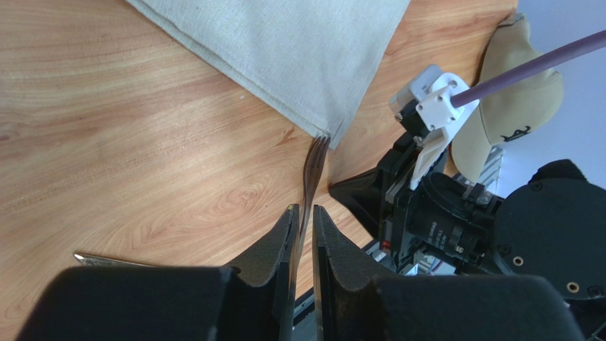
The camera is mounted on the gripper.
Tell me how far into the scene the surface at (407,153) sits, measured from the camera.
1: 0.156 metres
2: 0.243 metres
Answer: 2
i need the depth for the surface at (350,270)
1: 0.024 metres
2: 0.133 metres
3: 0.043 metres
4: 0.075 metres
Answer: 4
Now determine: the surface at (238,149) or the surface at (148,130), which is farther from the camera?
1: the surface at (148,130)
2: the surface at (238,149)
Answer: 2
